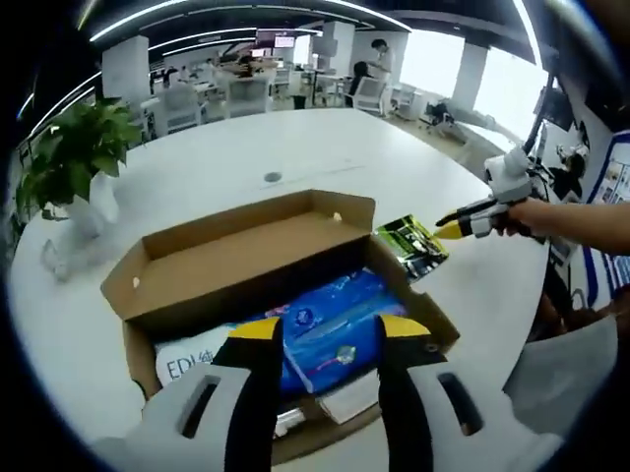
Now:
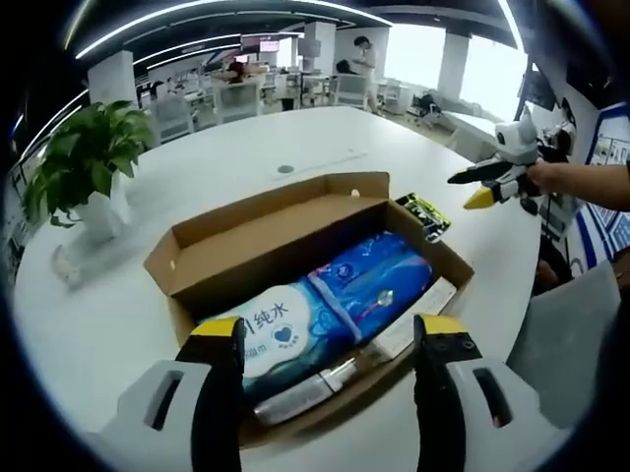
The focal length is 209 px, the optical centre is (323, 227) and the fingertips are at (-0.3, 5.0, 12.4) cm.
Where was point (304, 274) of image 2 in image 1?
[261, 312]
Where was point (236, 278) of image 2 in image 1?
[196, 308]
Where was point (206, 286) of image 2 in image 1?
[161, 314]
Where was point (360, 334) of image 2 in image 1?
[312, 388]
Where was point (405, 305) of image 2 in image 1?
[368, 364]
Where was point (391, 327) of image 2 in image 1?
[347, 389]
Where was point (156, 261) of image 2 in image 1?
[115, 280]
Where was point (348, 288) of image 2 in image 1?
[304, 339]
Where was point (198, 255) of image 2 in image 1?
[164, 272]
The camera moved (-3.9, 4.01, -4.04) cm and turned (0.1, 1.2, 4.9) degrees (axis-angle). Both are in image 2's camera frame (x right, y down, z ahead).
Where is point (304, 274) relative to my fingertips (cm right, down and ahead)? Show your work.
Match in image 1: (261, 312)
Lens distortion: too large to triangulate
Depth: about 25.2 cm
Right of the camera = (x - centre x) * depth / focal length = (304 - 323) * 25.2 / 209 = -2.3 cm
Down from the camera = (y - centre y) * depth / focal length = (274 - 227) * 25.2 / 209 = 5.7 cm
From the fingertips = (right, down, depth) - fingertips = (-2.3, 5.7, 25.2) - (-0.3, 5.0, 12.4) = (-2.0, 0.7, 12.8) cm
Would closing now pinch that exact spot? no
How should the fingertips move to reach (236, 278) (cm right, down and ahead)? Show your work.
Match in image 1: (196, 308)
Lens distortion: too large to triangulate
Depth: about 19.3 cm
Right of the camera: about -8.7 cm
Down from the camera: about 5.1 cm
From the fingertips = (right, down, depth) - fingertips = (-8.7, 5.1, 19.3) - (-0.3, 5.0, 12.4) = (-8.4, 0.1, 6.9) cm
Would closing now pinch that exact spot? no
